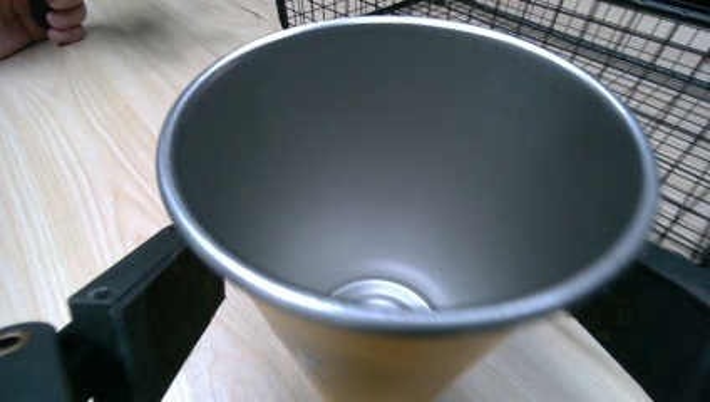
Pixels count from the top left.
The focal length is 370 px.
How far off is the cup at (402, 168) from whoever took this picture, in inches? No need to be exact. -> Approximately 5in.
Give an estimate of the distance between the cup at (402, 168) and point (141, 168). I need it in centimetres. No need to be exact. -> Approximately 18cm.
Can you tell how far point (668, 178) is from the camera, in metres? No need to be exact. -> Approximately 0.21m.
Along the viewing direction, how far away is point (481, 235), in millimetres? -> Approximately 104mm.
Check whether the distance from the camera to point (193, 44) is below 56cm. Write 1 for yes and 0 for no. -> 1
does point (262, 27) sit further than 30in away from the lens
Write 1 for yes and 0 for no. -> 0
